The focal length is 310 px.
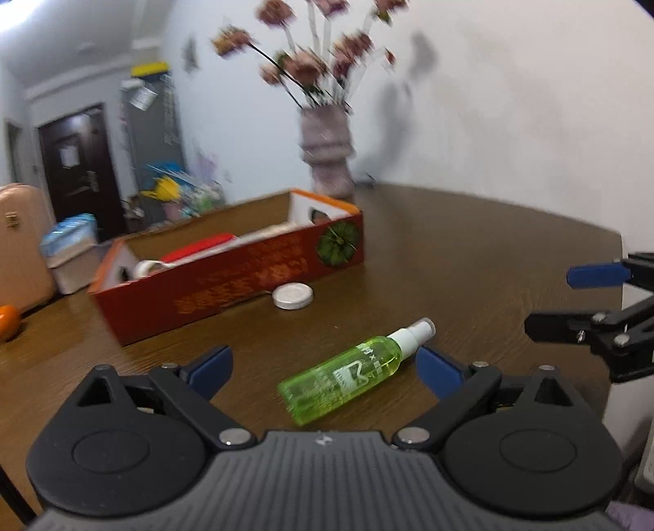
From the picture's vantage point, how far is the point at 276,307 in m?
0.320

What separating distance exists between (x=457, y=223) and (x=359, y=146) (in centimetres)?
53.2

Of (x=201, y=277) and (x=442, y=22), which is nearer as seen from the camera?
(x=201, y=277)

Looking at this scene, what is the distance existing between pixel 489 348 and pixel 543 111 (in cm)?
54.2

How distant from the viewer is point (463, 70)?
536 millimetres

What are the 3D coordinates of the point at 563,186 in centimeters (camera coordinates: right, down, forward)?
(49.0, -17.8, 47.4)

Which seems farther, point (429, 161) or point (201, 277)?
point (429, 161)

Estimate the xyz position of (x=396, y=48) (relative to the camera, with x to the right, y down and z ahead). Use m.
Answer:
(0.187, -0.598, 0.637)

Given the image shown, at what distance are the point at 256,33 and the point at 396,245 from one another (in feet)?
4.394

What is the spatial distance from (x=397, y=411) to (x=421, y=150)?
2.349 feet

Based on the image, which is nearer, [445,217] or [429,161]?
[445,217]

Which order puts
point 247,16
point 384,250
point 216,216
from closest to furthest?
point 384,250
point 216,216
point 247,16

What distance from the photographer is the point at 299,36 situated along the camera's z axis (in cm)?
88.9

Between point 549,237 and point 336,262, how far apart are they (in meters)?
0.361

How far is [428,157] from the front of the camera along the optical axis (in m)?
0.726

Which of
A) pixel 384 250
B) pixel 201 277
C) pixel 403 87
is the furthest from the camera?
pixel 403 87

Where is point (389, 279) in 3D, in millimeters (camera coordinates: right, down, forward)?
(72, 8, 348)

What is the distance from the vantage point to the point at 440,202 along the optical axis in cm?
61.3

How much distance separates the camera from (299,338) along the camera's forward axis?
0.271 m

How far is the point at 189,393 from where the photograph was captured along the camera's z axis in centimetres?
7.7

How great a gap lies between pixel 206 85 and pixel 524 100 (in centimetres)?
201.3

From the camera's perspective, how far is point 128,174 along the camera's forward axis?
3694mm

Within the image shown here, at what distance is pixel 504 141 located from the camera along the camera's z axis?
54.5 cm
